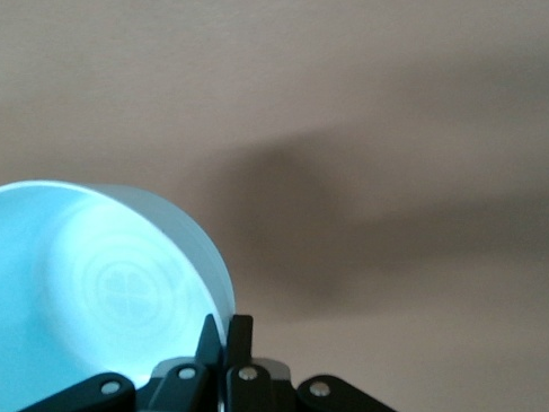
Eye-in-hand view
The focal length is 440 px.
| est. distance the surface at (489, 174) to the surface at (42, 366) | 23.8 centimetres. |
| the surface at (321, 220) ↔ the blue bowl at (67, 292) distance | 14.8 centimetres. |
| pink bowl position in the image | Not visible. |
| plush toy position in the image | Can't see any plush toy. |
